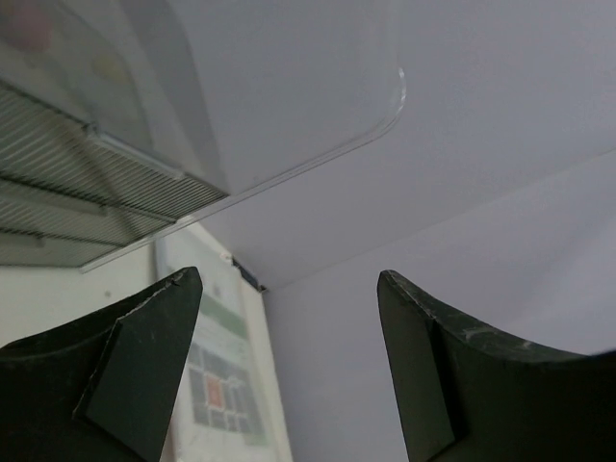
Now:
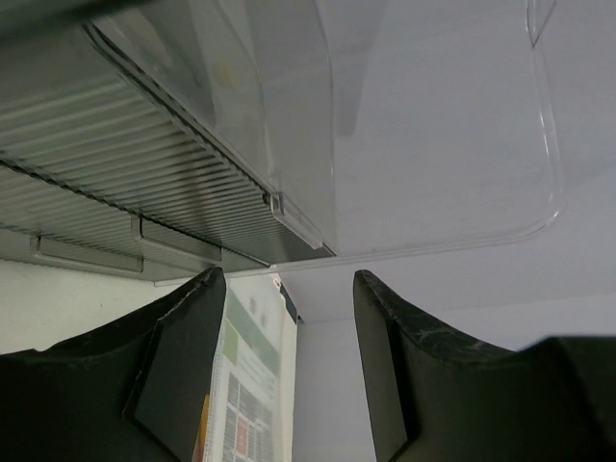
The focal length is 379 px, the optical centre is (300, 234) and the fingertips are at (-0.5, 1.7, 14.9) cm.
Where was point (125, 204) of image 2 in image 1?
out of view
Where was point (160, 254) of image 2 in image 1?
[57, 227]
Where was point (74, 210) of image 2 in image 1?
out of view
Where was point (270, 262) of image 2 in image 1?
[175, 217]
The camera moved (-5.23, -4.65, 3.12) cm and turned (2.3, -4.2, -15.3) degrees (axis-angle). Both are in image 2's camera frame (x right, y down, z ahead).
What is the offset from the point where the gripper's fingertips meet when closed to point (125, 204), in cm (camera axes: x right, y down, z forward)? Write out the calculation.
In image 1: out of view, so can't triangulate
Depth by eye ≈ 13.6 cm
Right of the camera = (x - centre x) * depth / focal length = (125 - 300) * 13.6 / 379 = -6.3 cm
Down from the camera = (y - centre y) * depth / focal length = (204 - 234) * 13.6 / 379 = -1.1 cm
Offset = (right, down, depth) - fingertips = (-6.3, -1.1, 13.6) - (-0.5, 1.7, 14.9) = (-5.8, -2.8, -1.3) cm
Is that point where the fingertips would close? no
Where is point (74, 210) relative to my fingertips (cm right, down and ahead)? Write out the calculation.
In image 1: out of view, so can't triangulate
Depth by eye ≈ 13.5 cm
Right of the camera ≈ -8.2 cm
Down from the camera ≈ -0.9 cm
Offset = (right, down, depth) - fingertips = (-8.2, -0.9, 13.5) - (-0.5, 1.7, 14.9) = (-7.7, -2.6, -1.4) cm
Is that point where the fingertips would close? no
